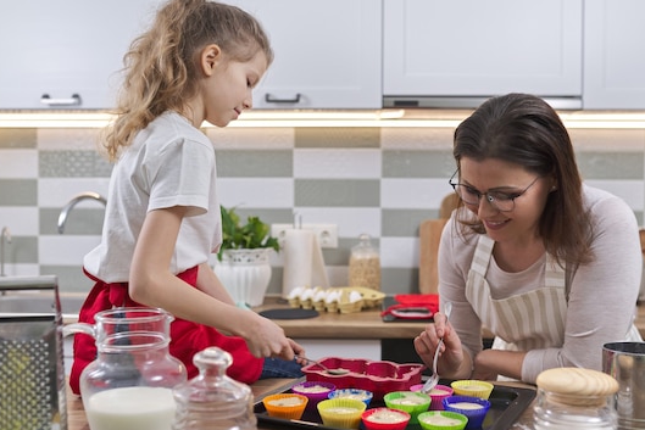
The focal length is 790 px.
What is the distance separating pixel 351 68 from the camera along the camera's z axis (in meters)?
2.56

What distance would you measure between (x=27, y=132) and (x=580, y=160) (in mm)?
2079

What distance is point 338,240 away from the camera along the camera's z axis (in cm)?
297

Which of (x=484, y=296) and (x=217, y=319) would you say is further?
(x=484, y=296)

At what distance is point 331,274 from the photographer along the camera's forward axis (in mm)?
2968

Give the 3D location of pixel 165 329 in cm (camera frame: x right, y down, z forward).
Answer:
(-22, 16, 109)

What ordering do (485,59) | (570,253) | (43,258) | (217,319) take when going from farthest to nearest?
1. (43,258)
2. (485,59)
3. (570,253)
4. (217,319)

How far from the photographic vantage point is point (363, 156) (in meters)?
2.94

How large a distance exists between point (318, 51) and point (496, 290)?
3.79 feet

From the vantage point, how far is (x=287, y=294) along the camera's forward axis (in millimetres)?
2814

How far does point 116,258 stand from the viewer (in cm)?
144

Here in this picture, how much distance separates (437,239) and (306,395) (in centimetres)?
161

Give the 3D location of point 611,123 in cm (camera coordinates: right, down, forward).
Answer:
(103, -33, 281)

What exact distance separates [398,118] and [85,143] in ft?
3.89

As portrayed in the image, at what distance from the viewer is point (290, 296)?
2.64 metres

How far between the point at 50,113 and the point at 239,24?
5.24 ft

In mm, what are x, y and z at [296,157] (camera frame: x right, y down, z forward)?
(-95, -214, 2964)

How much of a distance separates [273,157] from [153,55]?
1484 millimetres

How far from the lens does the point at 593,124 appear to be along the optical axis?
283 cm

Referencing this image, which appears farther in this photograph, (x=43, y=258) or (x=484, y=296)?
(x=43, y=258)

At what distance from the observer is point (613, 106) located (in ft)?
8.18

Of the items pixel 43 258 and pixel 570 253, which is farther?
pixel 43 258

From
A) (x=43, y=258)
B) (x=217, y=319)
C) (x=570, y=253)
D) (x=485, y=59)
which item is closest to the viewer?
(x=217, y=319)
